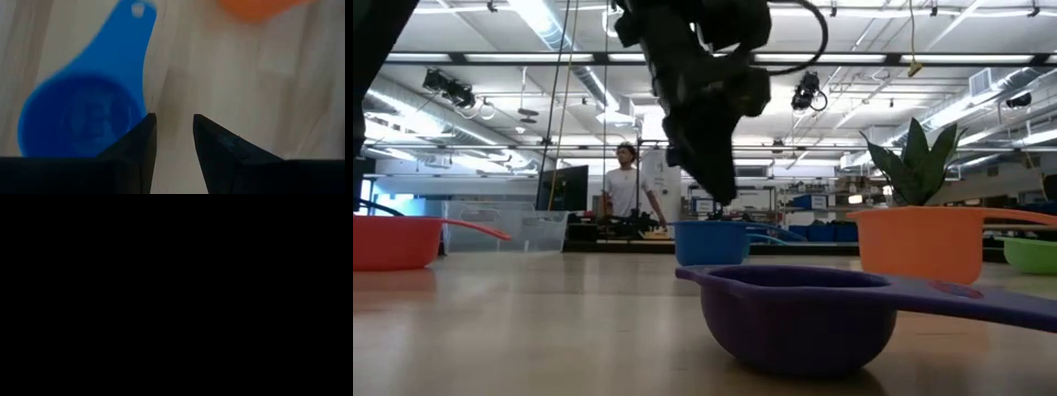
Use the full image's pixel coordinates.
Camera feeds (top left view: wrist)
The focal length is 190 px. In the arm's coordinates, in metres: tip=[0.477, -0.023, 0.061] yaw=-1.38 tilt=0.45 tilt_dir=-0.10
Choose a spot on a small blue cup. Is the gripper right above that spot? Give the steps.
Small blue cup: pixel (82, 116)
Spot straight below the gripper: (163, 118)
Offset right in the image: about -0.068 m
Offset up in the image: about 0.003 m
Image right, in the arm's axes = (cos(yaw), sin(yaw)) = (cos(-1.38), sin(-1.38)) = (0.190, -0.982)
Image up, in the arm's axes = (-sin(yaw), cos(yaw)) = (0.982, 0.190)
Move = offset right * image right + offset up * image up = -0.068 * (0.190, -0.982) + 0.003 * (0.982, 0.190) = (-0.010, 0.067) m
Goal = tip + move = (0.477, -0.023) + (-0.010, 0.067) = (0.467, 0.044) m
Distance to move = sqrt((-0.010)^2 + 0.067^2) = 0.068 m
Lined up (within 0.02 m)? 0.068 >= 0.02, so no
